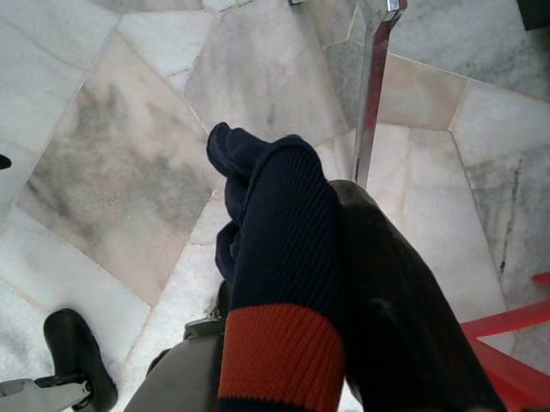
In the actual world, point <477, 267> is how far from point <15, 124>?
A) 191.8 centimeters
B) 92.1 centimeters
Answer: B)
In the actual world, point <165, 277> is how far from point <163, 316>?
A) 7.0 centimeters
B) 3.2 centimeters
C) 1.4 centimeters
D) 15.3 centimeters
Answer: A)
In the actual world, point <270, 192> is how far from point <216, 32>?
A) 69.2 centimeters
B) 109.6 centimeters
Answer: A)
